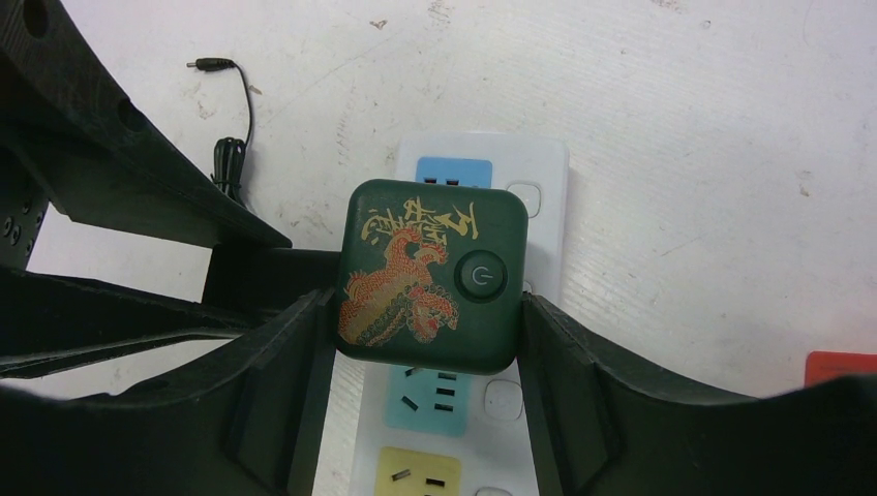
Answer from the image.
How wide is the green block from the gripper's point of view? 5.4 cm
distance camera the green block 13.2 cm
